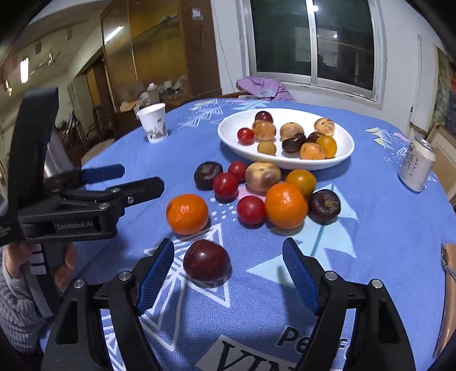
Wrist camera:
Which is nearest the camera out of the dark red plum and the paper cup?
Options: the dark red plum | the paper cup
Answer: the dark red plum
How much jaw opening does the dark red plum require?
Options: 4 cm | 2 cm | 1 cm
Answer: 4 cm
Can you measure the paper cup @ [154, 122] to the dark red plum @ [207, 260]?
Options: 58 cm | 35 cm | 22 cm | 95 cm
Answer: 35 cm
